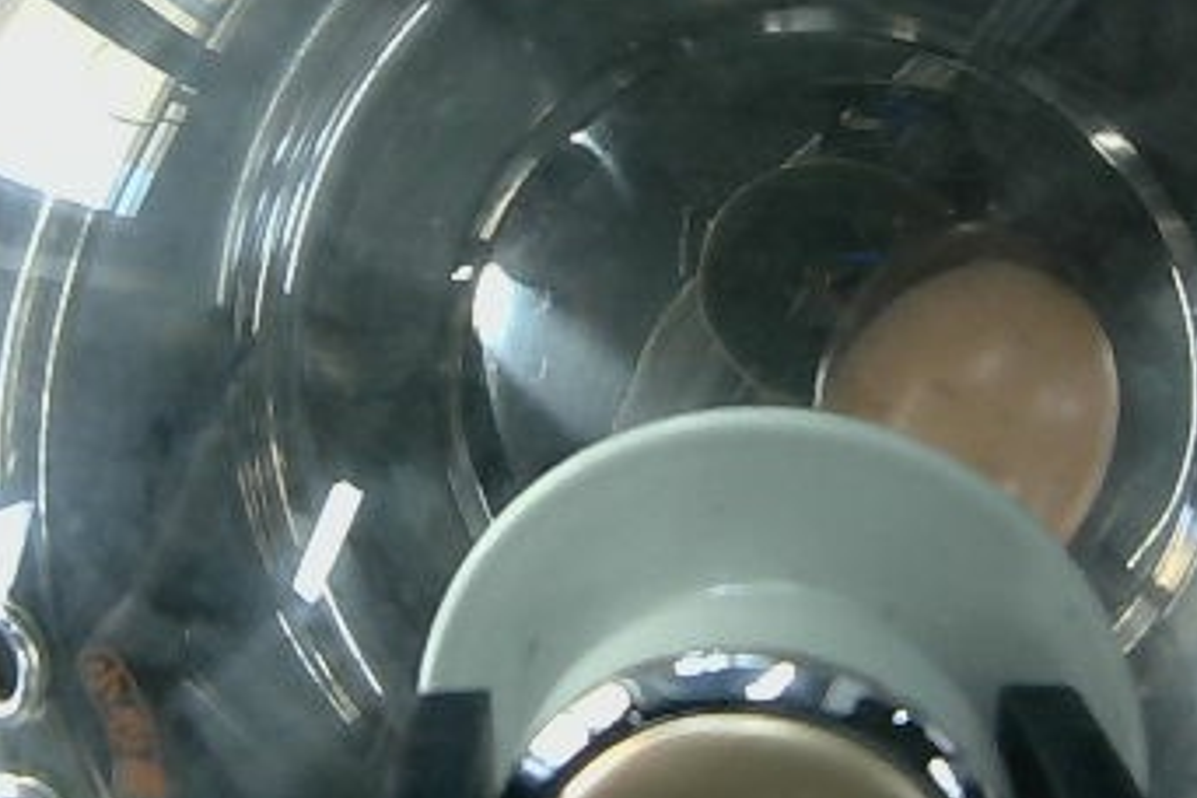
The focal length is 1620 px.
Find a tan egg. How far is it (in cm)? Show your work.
Location: (988, 365)
Endpoints: (879, 308), (1115, 439)
Span in the image = √((1115 − 879)² + (439 − 308)²) = 270 px
Actual span ≈ 4.4 cm
Distance = focal length × actual span / span in the image = 1620 × 4.4 / 270 = 26.4 cm
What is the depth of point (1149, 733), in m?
0.263
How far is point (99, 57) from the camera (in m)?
0.201
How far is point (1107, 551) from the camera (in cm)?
27.1
